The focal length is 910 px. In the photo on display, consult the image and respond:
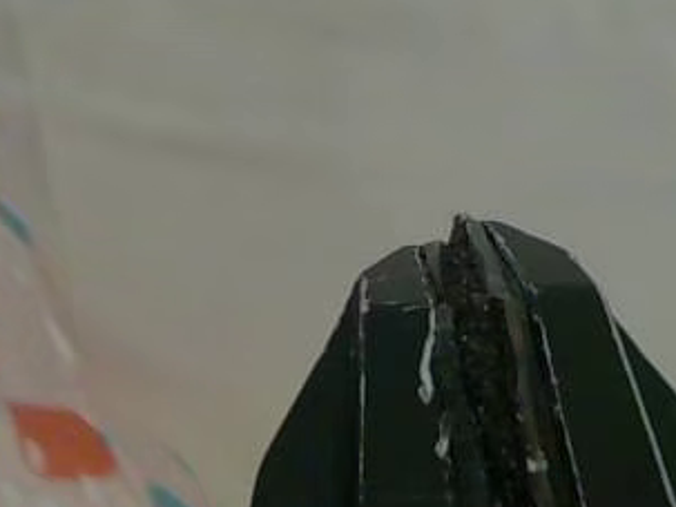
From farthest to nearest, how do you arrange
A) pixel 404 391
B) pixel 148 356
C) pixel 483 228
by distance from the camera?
1. pixel 148 356
2. pixel 483 228
3. pixel 404 391

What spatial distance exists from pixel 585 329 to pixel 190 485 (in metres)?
0.213

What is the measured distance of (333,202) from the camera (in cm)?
36.0

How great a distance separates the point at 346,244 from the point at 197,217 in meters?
0.065

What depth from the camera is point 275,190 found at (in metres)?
0.370

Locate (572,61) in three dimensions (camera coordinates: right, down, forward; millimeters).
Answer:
(100, -81, 380)

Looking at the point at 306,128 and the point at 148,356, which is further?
the point at 306,128

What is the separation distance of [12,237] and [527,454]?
0.254m

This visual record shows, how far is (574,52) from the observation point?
1.256 ft

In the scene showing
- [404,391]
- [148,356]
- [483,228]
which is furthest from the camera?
[148,356]

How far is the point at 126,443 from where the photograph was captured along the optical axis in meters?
0.247

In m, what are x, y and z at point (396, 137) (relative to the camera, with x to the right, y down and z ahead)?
(0.025, -0.048, 0.375)

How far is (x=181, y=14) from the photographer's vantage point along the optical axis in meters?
0.452

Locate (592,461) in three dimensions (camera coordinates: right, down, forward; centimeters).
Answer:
(1.8, 1.5, 6.6)

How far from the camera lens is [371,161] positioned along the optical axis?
36.9 centimetres

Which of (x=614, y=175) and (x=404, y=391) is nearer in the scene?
(x=404, y=391)

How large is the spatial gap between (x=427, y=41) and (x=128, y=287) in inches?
6.65

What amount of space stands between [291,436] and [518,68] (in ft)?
1.092

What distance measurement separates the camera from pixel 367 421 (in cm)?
7.1

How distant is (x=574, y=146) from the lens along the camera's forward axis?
0.352 m

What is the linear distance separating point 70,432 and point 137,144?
19.4 cm

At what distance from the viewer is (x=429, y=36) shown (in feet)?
1.335
